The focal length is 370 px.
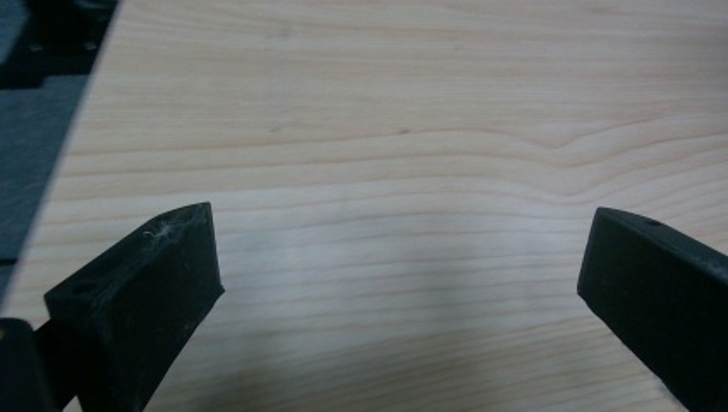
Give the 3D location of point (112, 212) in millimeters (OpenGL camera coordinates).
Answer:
(-91, -2, -133)

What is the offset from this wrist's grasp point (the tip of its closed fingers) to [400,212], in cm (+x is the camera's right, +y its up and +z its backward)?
(0.4, 0.5, -2.8)

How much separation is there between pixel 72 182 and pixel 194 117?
0.168 feet

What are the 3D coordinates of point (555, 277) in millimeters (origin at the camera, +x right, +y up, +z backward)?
(68, -25, -132)

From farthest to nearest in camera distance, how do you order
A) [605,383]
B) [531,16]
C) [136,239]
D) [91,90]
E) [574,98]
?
[531,16], [574,98], [91,90], [605,383], [136,239]

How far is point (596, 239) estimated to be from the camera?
0.274ft

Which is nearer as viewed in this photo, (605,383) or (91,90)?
(605,383)

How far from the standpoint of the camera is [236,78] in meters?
0.173

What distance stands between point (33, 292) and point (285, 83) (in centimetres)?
12.3

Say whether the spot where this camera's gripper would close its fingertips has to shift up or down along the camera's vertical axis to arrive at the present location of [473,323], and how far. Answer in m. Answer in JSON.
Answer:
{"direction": "down", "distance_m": 0.031}

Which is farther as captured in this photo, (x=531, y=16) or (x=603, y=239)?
(x=531, y=16)

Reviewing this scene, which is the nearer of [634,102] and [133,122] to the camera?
[133,122]

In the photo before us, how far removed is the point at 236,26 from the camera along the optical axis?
19.4cm

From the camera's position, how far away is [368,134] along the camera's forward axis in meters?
0.161

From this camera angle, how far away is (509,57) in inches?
7.75

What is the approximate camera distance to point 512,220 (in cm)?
14.4

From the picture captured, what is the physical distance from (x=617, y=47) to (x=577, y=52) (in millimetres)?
27

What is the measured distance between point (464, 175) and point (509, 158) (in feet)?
0.077

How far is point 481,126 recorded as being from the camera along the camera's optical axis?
169mm

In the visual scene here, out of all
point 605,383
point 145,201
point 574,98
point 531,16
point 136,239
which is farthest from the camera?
point 531,16

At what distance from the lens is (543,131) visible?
170mm

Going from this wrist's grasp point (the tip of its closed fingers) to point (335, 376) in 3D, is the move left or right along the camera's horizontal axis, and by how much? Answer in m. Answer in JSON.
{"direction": "left", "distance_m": 0.018}

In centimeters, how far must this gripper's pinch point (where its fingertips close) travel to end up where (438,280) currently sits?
2.9

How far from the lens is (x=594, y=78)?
0.193m

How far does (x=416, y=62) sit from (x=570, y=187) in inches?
3.74

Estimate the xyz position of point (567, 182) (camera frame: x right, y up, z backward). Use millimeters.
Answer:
(85, 10, -155)

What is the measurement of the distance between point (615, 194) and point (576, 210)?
2.1 centimetres
